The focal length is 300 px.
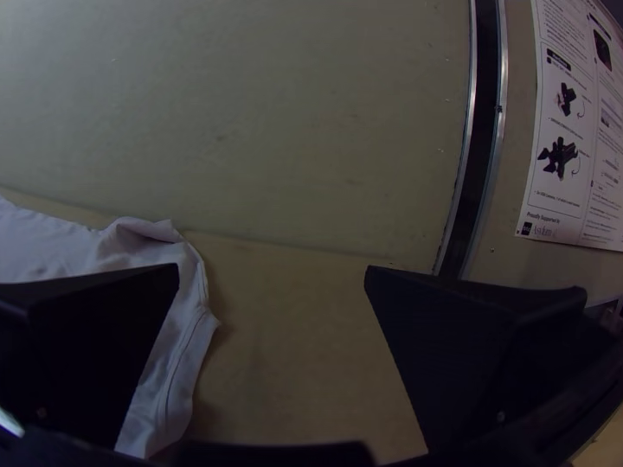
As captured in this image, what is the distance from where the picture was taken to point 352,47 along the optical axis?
0.48m

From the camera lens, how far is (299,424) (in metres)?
0.20

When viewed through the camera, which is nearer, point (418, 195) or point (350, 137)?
point (350, 137)

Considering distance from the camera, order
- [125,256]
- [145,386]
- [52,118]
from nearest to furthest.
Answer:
[145,386] → [125,256] → [52,118]

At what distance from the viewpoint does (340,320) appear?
358mm

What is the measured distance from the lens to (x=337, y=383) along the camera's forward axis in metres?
0.25

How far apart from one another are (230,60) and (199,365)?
19.81 inches

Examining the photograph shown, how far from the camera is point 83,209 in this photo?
50.2 cm

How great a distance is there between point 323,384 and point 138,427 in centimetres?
16.2

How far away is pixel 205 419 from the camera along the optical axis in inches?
7.17

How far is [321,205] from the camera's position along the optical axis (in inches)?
22.37

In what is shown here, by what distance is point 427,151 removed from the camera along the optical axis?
0.56 metres

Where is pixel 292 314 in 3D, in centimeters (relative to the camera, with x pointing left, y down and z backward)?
(2.1, 9.9, -35.3)

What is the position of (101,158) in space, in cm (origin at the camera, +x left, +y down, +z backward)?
(44.1, -14.9, -50.0)

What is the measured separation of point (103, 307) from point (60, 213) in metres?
0.61

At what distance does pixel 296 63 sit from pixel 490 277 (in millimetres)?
661

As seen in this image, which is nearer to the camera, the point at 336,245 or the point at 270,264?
the point at 270,264
